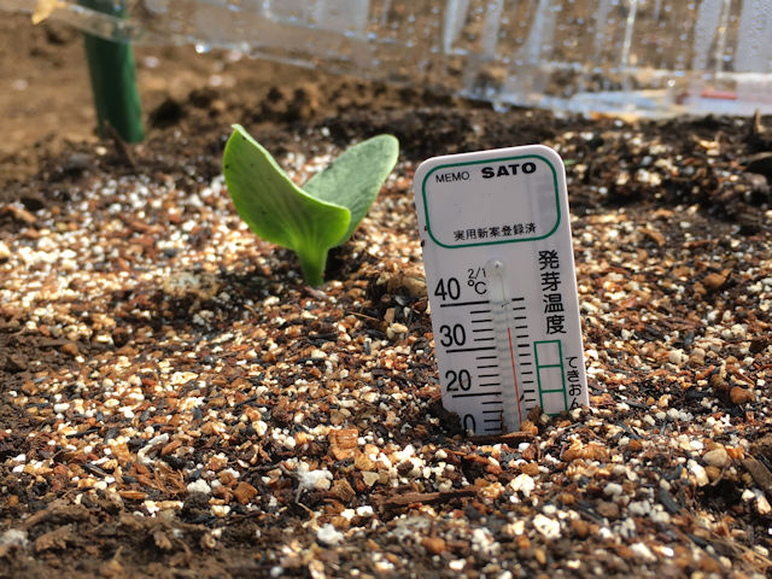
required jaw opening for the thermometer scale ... 3.2 centimetres
